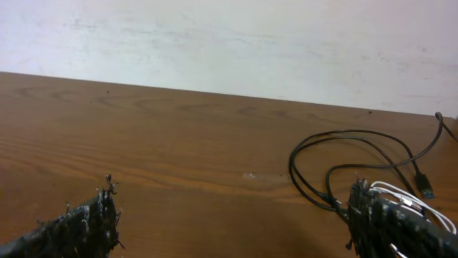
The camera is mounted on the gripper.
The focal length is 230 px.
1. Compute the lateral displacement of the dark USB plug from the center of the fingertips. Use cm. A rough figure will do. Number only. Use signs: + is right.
30
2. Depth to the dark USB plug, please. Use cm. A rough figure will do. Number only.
35
